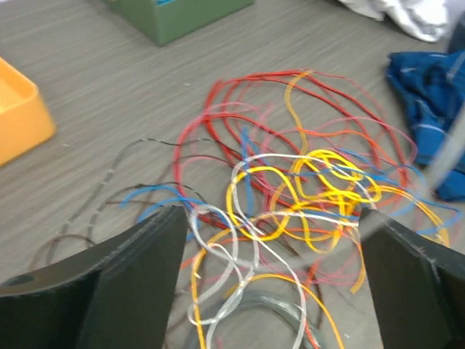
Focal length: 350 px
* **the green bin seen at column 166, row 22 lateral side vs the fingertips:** Left
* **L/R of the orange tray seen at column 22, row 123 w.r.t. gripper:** Left
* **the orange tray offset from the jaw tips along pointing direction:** 6.5 in
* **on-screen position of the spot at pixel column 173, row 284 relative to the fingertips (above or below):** Below
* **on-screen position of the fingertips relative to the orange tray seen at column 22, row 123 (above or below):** Below
